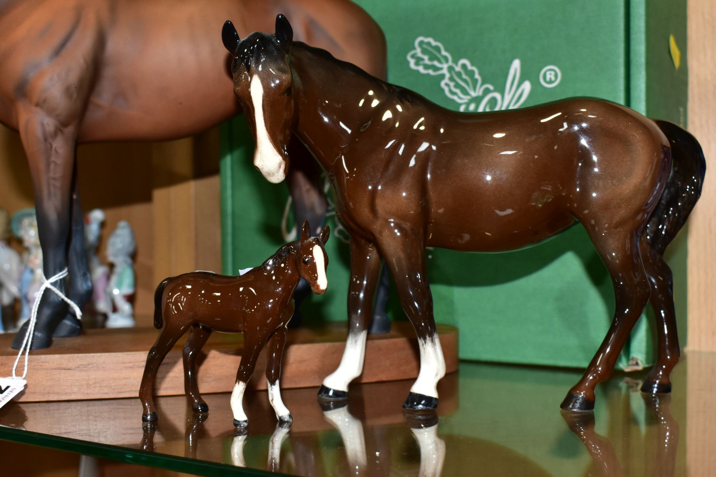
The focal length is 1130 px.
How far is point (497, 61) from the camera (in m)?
0.746
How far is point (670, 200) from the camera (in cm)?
65.5
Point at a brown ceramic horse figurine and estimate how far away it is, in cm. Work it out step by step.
Location: (474, 189)
Edge pixels: (245, 110), (664, 249)
Size in the image = sqrt((664 - 245)^2 + (249 - 110)^2) = 441 px
True size ≈ 24.0 cm
Depth = focal length * true size / size in the image = 1130 * 24.0 / 441 = 61.5 cm
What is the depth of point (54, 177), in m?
0.657
